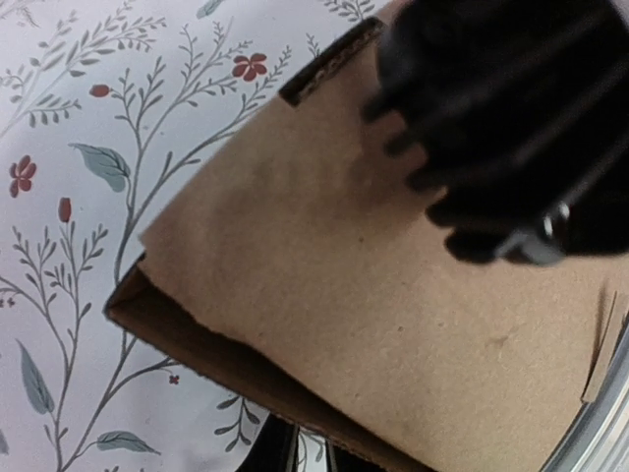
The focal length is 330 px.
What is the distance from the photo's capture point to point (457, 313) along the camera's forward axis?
0.178ft

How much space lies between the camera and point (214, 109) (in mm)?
116

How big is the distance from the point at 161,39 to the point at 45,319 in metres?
0.121

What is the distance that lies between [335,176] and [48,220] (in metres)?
0.116

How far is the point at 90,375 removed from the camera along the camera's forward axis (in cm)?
9.9

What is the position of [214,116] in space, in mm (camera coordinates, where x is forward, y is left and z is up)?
(115, 36, 42)

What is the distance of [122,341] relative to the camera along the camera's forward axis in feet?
0.336

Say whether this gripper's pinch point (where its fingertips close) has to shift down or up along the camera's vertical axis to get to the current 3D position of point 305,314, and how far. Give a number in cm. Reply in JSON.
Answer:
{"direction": "up", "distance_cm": 4.0}

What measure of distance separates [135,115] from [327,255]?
10.3cm

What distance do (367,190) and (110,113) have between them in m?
0.111

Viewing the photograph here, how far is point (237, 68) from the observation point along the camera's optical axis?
0.389 ft

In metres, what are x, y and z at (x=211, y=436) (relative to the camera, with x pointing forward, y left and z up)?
(0.104, 0.037, -0.076)

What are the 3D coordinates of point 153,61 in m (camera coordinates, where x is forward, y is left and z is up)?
(0.113, 0.064, 0.068)

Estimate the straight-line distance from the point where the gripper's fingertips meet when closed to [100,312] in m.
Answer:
0.080

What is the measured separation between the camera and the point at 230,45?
11.9 cm

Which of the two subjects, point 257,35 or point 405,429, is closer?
point 405,429

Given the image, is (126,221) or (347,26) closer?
(126,221)

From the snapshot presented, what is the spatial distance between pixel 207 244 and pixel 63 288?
3.71 inches

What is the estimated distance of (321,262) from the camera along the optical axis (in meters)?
0.052

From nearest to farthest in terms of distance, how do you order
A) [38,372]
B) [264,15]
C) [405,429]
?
[405,429]
[38,372]
[264,15]

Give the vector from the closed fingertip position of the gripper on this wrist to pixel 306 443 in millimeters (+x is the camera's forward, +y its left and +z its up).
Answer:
(17, 2, -28)

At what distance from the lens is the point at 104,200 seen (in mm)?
106

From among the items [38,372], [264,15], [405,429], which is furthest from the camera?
[264,15]

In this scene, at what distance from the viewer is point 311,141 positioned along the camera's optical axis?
52 millimetres

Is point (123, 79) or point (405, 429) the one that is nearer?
point (405, 429)

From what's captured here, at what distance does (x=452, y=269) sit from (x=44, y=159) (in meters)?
0.144

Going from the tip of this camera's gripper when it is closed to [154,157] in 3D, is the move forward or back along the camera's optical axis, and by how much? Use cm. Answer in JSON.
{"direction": "forward", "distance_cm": 1.8}
